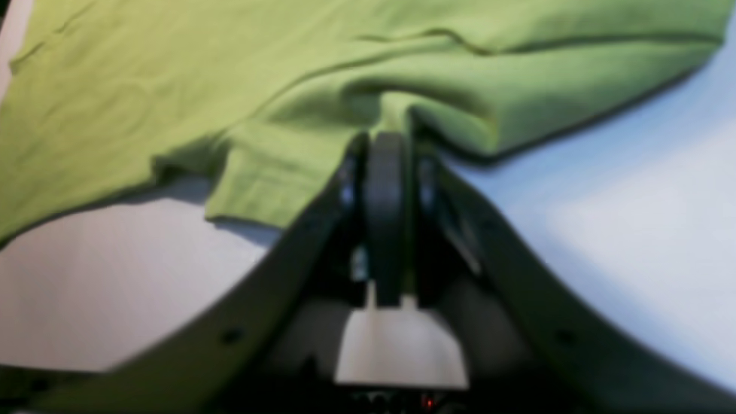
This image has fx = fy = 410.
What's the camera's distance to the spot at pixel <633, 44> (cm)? 9.9cm
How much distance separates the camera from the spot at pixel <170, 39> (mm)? 267mm
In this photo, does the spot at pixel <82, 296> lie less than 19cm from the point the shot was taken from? no
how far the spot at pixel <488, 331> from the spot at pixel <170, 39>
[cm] 27.5cm
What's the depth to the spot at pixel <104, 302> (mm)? 239mm
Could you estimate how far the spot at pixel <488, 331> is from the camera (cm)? 7.1cm
